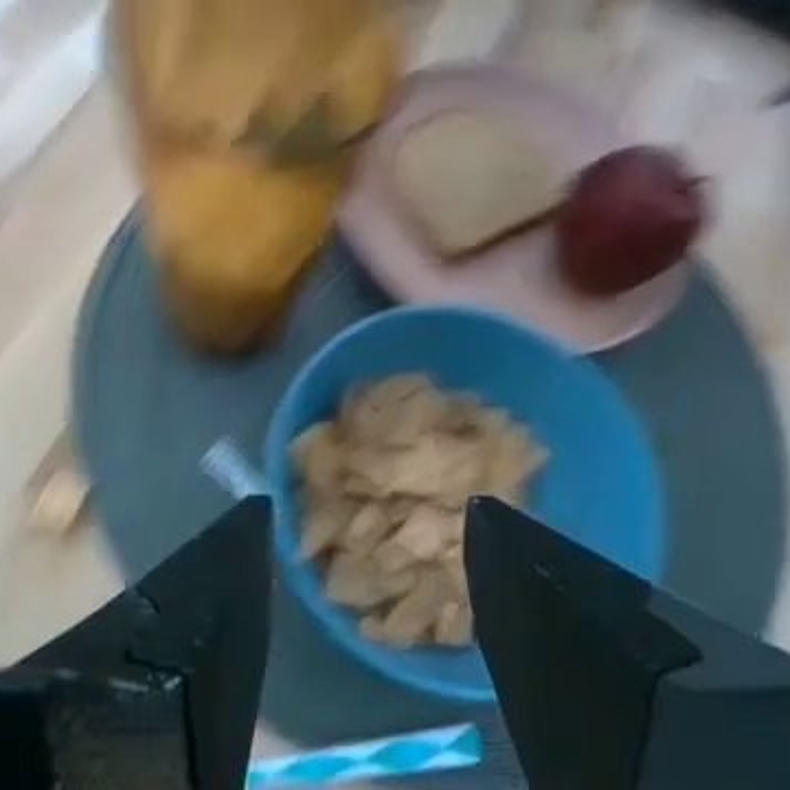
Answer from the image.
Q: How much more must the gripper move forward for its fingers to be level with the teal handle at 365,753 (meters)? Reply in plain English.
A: Measured along the approach axis, the fingertips are short of the teal handle at 365,753 by 0.121 m.
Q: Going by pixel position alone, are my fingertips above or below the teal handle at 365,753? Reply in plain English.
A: In the photo, the fingertips are above the teal handle at 365,753.
